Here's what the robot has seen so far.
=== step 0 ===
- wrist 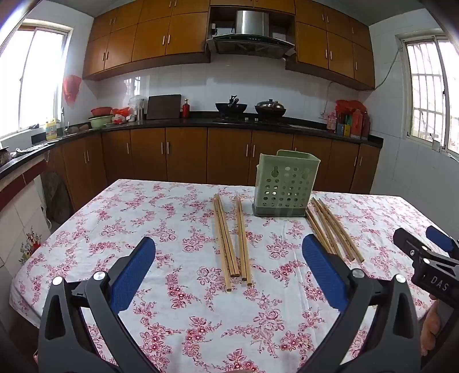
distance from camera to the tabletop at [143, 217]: 0.345m
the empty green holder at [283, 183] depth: 0.356m
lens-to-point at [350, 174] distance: 1.541m
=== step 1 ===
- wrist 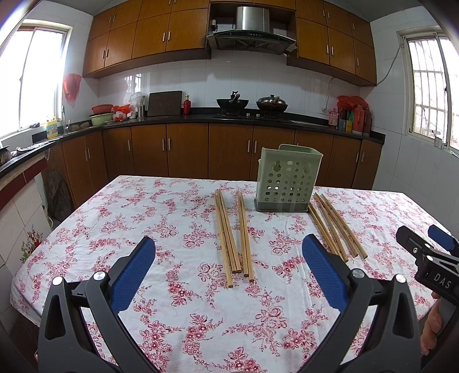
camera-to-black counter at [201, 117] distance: 1.474m
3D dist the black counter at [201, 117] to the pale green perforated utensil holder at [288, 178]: 1.325m
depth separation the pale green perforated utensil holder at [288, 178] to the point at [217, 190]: 0.106m
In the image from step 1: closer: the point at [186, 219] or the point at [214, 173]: The point at [186, 219]
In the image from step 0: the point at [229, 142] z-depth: 1.454m
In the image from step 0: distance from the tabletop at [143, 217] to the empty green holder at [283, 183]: 0.307m
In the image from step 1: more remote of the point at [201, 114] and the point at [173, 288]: The point at [201, 114]
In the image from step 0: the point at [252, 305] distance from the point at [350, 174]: 1.861m
